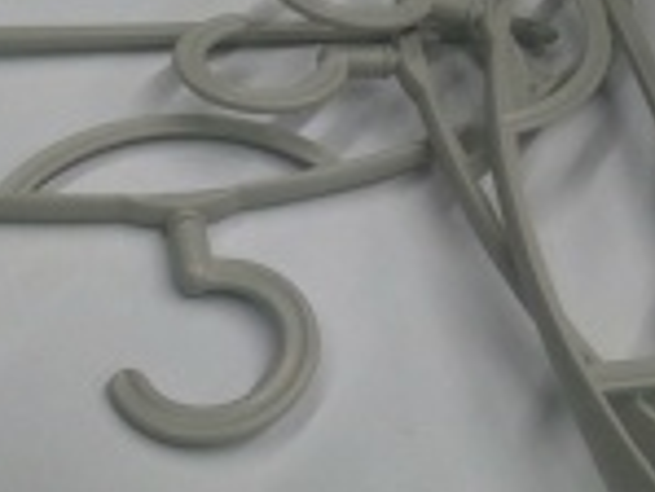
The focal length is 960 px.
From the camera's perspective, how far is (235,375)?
0.297 meters

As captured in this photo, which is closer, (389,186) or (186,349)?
(186,349)

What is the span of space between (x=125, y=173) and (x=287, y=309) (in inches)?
3.39

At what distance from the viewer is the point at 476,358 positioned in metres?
0.313

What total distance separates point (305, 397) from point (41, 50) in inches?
7.44

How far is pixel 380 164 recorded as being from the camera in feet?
1.178

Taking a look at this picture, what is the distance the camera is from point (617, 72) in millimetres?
427

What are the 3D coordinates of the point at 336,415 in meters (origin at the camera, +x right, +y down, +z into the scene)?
(0.003, 0.051, 0.292)

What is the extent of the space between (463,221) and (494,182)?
0.023 meters

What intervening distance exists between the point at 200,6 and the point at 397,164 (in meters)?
0.127

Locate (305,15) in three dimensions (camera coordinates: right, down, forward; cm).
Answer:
(-0.9, -9.4, 38.5)

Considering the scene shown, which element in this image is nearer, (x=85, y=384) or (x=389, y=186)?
(x=85, y=384)

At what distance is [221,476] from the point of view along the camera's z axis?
274 mm

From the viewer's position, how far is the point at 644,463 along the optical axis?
0.824ft

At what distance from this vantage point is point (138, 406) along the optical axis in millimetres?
282

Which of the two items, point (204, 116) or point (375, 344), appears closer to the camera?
point (375, 344)

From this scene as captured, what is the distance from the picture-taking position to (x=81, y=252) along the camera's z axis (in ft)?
1.052

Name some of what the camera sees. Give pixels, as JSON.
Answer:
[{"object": "hangers", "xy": [512, 125]}]
